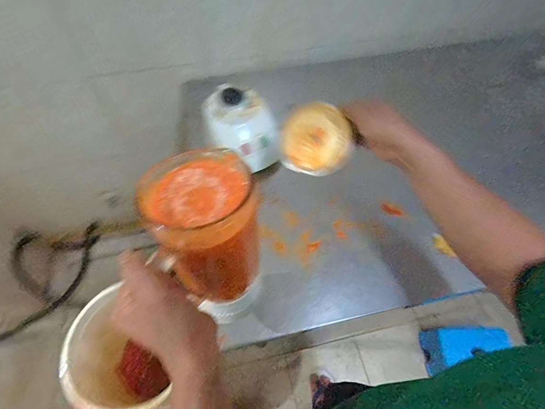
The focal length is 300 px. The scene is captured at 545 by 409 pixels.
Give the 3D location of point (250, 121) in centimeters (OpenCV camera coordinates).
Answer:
(-5.1, -18.7, 68.6)

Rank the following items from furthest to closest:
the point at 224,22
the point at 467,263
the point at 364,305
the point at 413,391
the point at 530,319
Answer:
the point at 224,22
the point at 364,305
the point at 467,263
the point at 413,391
the point at 530,319

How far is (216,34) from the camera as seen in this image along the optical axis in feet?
2.74

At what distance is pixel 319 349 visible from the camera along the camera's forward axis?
1.30 m

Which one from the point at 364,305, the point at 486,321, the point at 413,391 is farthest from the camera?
the point at 486,321

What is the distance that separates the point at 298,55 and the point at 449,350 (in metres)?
1.22

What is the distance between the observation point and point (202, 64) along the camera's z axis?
2.955ft

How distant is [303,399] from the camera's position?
4.065 ft

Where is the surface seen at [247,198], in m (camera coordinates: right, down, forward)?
(-0.025, -0.006, 0.297)

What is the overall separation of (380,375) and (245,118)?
1.21 m

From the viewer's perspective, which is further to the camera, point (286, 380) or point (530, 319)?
point (286, 380)

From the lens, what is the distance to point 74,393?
816 mm

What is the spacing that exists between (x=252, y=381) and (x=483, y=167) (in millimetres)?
1224

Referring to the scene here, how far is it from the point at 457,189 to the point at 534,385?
251 mm

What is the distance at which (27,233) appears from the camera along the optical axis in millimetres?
1249

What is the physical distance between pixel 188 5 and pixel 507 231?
2.848 feet

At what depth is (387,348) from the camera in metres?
1.28

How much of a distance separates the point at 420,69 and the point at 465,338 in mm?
1171

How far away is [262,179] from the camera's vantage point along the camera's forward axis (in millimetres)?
666

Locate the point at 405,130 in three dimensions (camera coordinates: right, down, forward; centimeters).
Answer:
(17.8, -9.8, 40.5)

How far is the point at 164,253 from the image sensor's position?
290mm

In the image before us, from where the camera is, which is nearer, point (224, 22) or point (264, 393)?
point (224, 22)

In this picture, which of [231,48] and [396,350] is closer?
[231,48]
